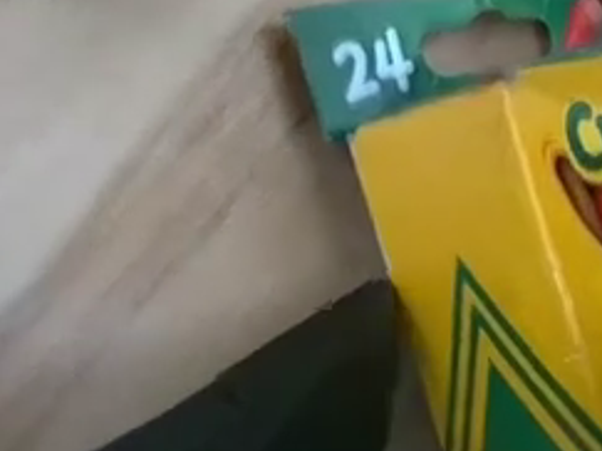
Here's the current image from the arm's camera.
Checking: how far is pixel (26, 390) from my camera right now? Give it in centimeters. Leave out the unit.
9.3
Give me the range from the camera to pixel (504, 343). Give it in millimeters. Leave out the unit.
92
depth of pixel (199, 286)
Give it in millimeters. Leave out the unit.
102
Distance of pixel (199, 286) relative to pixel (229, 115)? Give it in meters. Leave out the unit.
0.022
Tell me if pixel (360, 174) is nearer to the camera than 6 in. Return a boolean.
true
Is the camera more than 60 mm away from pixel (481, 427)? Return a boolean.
true
